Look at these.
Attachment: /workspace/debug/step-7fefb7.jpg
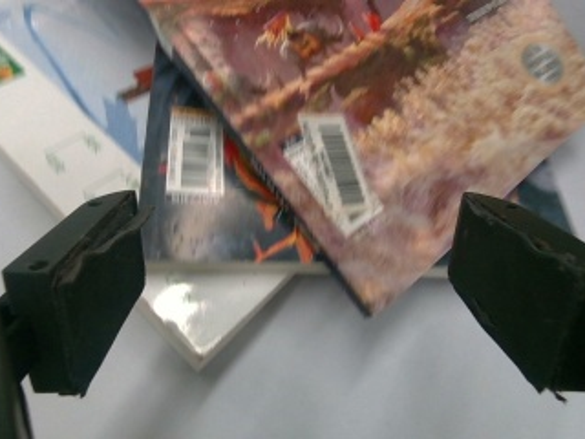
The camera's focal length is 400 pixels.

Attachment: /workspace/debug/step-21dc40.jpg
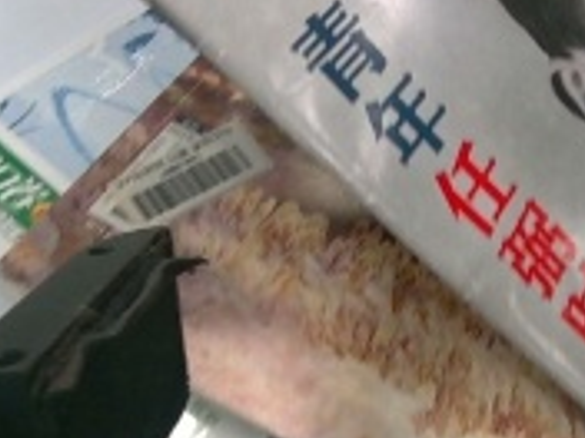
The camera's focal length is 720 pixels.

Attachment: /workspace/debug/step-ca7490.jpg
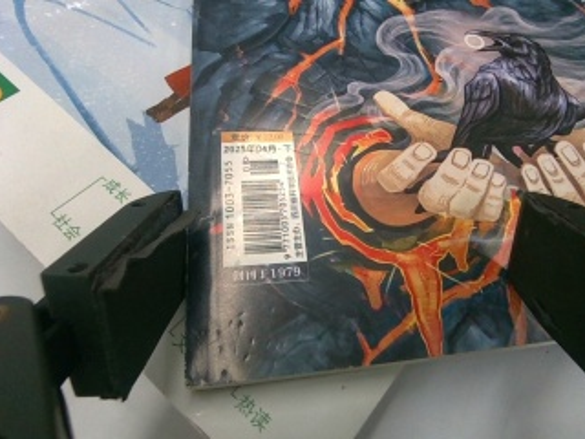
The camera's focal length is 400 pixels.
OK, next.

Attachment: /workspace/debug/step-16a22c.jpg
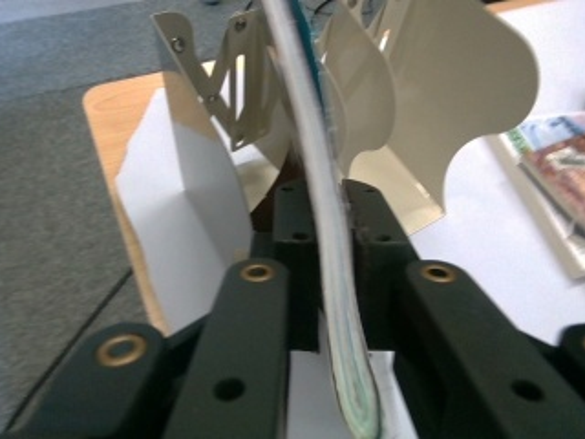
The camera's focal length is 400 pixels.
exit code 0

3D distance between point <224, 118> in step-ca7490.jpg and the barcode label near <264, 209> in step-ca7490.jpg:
3.6cm
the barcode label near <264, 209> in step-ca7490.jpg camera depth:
9.5cm
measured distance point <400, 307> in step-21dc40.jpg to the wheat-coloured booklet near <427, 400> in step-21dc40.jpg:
2.5cm
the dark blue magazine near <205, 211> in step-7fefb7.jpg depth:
13.1cm
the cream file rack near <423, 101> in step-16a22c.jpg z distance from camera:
35.1cm
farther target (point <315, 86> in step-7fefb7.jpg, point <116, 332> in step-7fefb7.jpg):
Point <315, 86> in step-7fefb7.jpg
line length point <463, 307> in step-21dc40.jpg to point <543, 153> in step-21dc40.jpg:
4.3cm
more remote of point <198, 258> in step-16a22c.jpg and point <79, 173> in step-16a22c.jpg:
Point <79, 173> in step-16a22c.jpg
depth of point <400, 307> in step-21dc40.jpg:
17.7cm
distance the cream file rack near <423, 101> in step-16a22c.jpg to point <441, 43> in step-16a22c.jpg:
5.4cm
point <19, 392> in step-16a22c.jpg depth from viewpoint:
84.3cm
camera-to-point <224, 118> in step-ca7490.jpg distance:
11.6cm
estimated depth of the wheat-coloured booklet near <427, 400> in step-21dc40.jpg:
16.4cm
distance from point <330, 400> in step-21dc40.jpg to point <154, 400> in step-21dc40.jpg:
7.9cm
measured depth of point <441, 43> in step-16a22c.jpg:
30.9cm
